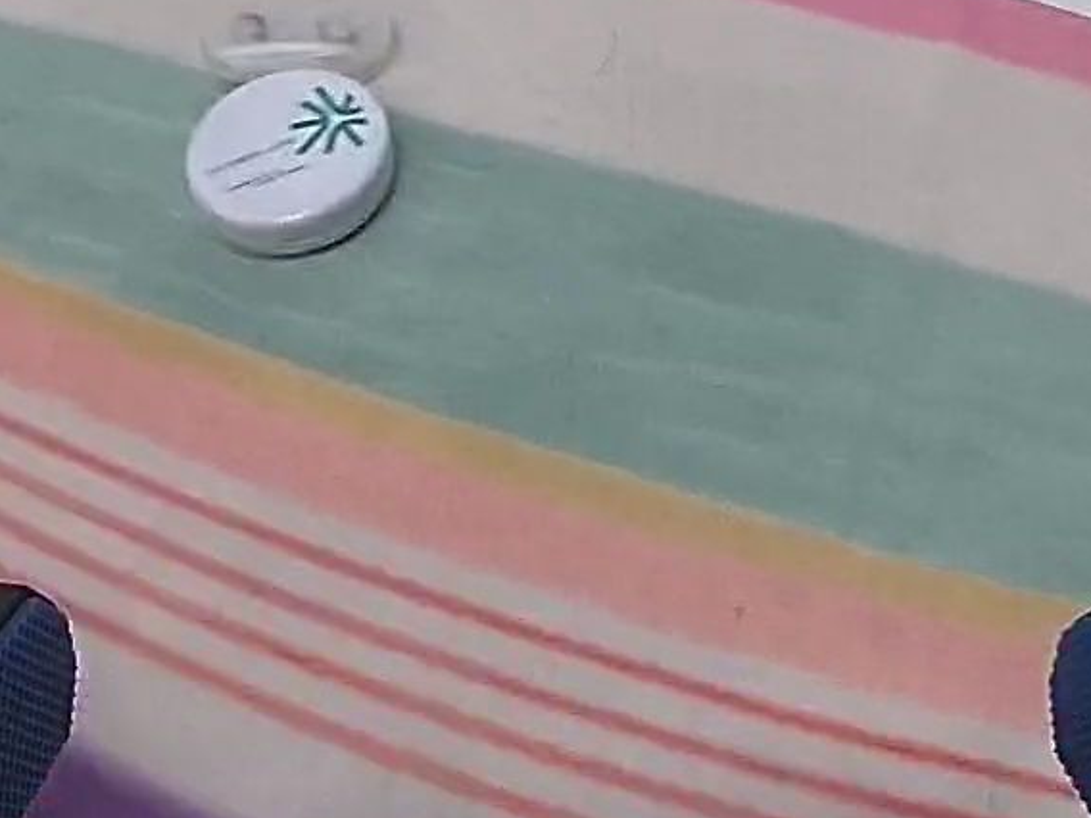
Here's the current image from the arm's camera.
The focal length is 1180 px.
The round tin is roughly 2.2 inches across.
The distance of the round tin near x=292, y=164 from the cloth near x=475, y=515 is about 4.2 inches.
